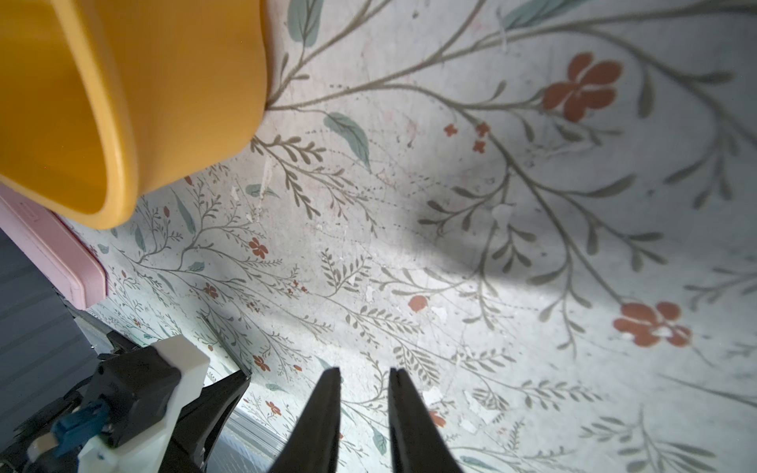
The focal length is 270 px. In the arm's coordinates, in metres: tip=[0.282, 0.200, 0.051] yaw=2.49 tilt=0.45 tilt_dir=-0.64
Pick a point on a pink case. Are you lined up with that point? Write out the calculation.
Pink case: at (59, 255)
Spot straight below the gripper: (408, 303)
Error right in the picture ≈ -0.394 m
Error up in the picture ≈ -0.069 m (measured parallel to the ground, though from here the point appears above the landing spot)
Picture right, in the arm's axes = (cos(yaw), sin(yaw)) = (cos(2.49), sin(2.49)) = (-0.795, 0.606)
Picture up, in the arm's axes = (-sin(yaw), cos(yaw)) = (-0.606, -0.795)
Move = error right × picture right + error up × picture up = -0.394 × (-0.795, 0.606) + (-0.069) × (-0.606, -0.795) = (0.355, -0.184) m
Goal = tip + move = (0.282, 0.200) + (0.355, -0.184) = (0.637, 0.016) m
Distance to move = √(0.355² + (-0.184)²) = 0.400 m
Lined up (within 0.02 m)? 0.400 ≥ 0.02, so no
